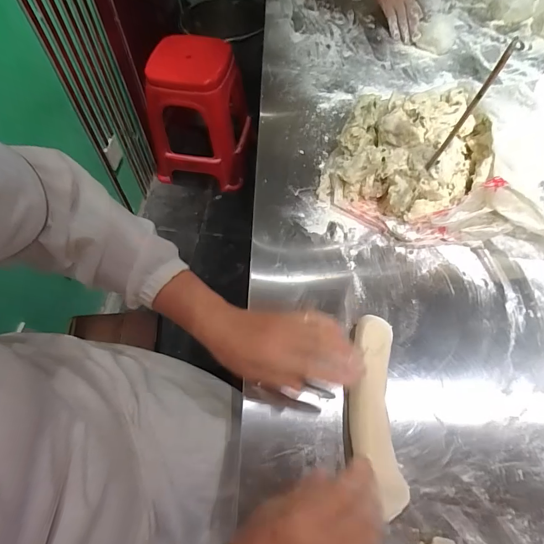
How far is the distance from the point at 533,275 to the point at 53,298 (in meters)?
1.110

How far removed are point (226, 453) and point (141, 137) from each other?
1261 mm

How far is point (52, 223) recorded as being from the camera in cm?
35.4

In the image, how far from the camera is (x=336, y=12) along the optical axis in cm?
82.1

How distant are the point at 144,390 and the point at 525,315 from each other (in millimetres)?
526

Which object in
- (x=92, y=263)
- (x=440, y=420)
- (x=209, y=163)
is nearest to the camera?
(x=92, y=263)

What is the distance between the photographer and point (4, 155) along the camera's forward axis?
32.1cm

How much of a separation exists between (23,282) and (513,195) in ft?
3.721

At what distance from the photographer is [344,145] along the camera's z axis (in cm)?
57.0

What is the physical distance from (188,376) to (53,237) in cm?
29.2

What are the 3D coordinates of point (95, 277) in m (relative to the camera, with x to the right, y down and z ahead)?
(-0.189, 0.006, 0.392)

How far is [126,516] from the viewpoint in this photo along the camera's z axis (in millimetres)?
413

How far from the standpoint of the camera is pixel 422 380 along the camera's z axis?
17.61 inches

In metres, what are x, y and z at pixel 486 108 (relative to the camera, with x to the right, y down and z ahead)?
(0.296, -0.226, 0.505)

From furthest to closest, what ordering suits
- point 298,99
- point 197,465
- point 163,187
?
point 163,187 → point 298,99 → point 197,465

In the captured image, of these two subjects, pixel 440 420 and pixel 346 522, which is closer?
pixel 346 522

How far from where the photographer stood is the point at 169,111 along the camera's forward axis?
139.1 centimetres

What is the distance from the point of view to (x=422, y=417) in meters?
0.430

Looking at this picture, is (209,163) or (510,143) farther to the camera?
(209,163)

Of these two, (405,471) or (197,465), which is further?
(197,465)

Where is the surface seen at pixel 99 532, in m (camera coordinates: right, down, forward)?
(-0.165, 0.250, 0.351)

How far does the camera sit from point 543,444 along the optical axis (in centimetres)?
41.3

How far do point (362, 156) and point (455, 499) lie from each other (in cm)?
44.2
